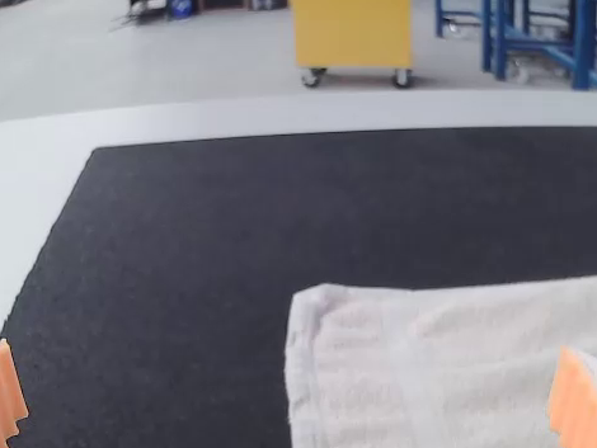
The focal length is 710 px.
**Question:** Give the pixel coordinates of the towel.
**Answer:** 487,411

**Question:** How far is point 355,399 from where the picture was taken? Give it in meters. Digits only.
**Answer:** 0.416

